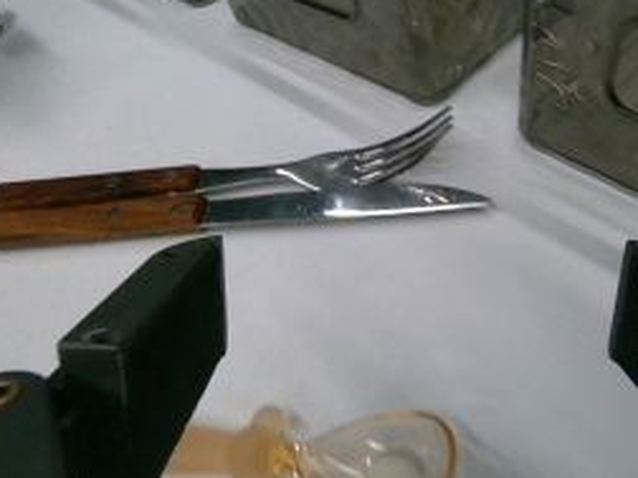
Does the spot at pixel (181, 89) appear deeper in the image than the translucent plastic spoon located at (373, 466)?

yes

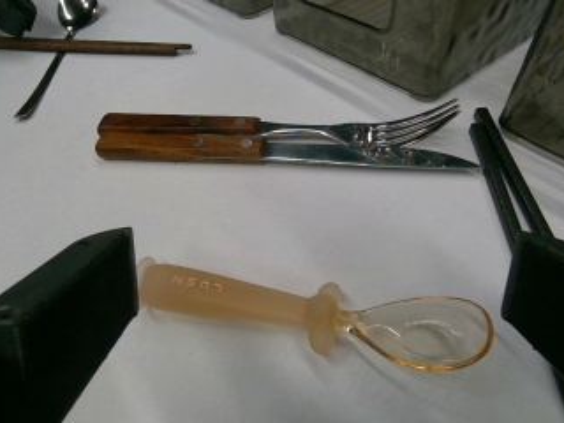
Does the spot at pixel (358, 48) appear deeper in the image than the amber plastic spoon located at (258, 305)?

yes

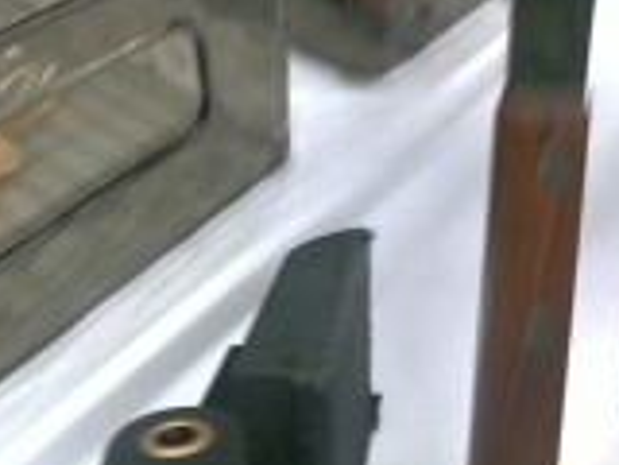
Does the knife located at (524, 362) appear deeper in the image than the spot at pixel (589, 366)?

no

